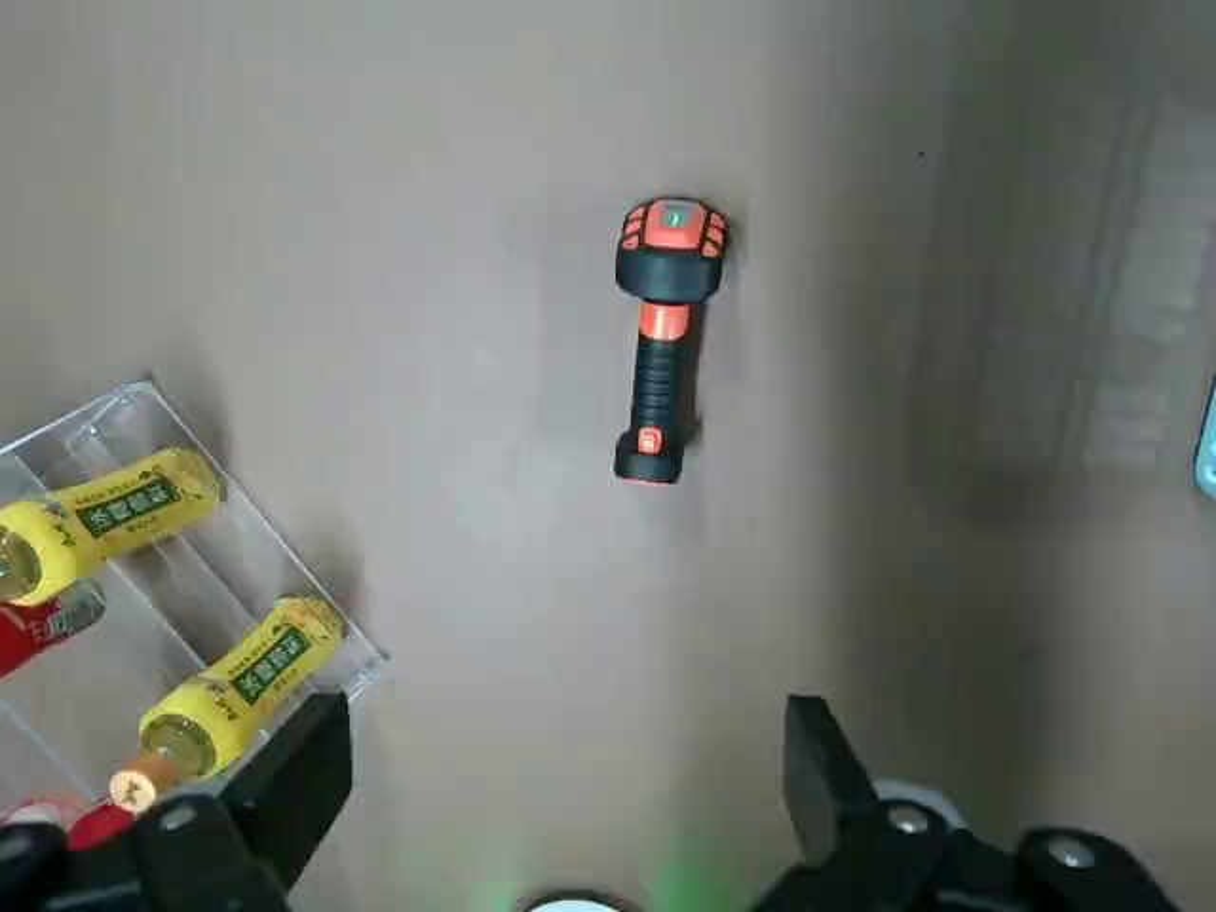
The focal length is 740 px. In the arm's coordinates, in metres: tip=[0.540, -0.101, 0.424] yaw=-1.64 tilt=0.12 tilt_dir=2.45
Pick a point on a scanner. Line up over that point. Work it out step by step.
Scanner: at (658, 342)
Where the gripper would land: (645, 423)
Error right in the picture ≈ 0.008 m
Error up in the picture ≈ 0.055 m
Picture right, in the arm's axes = (cos(yaw), sin(yaw)) = (cos(-1.64), sin(-1.64)) = (-0.069, -0.998)
Picture up, in the arm's axes = (-sin(yaw), cos(yaw)) = (0.998, -0.069)
Move = error right × picture right + error up × picture up = 0.008 × (-0.069, -0.998) + 0.055 × (0.998, -0.069) = (0.054, -0.012) m
Target = tip + move = (0.540, -0.101) + (0.054, -0.012) = (0.594, -0.113) m
Distance to move = √(0.054² + (-0.012)²) = 0.055 m
Lined up before moving (within 0.02 m)? 0.055 ≥ 0.02, so no
